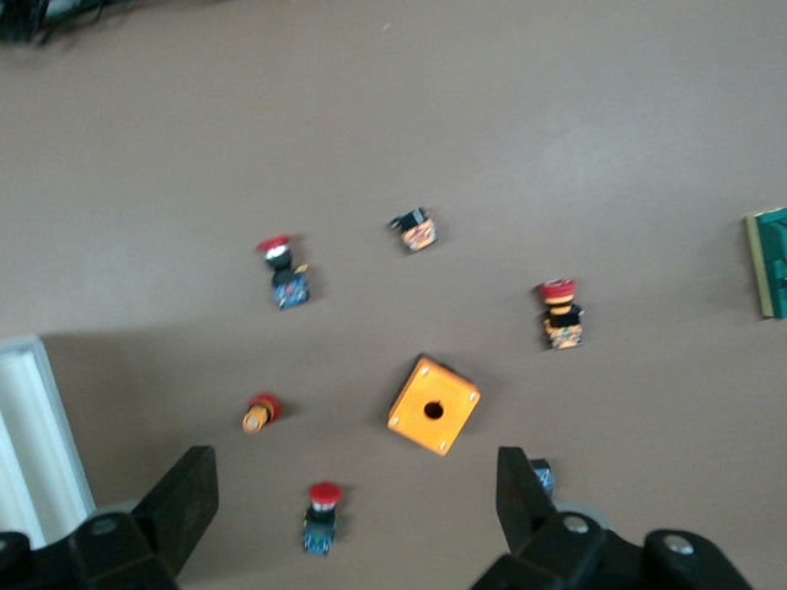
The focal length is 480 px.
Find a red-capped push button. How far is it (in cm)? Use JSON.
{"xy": [319, 518], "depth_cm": 57.0}
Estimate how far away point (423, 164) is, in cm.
54.1
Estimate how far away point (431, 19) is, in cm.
52.2
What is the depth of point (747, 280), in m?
0.55
